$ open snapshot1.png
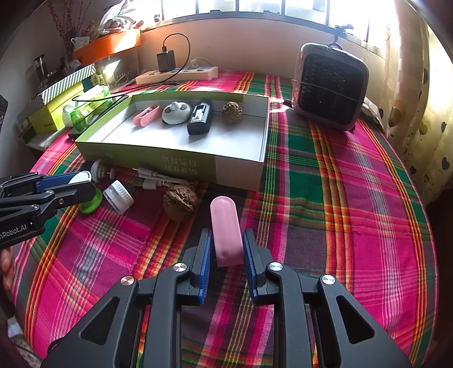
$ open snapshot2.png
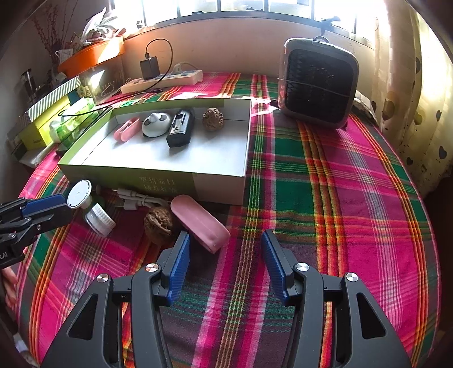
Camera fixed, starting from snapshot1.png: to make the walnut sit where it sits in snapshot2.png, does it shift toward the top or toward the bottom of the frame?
Toward the top.
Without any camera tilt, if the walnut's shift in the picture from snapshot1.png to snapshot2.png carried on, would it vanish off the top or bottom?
Top.
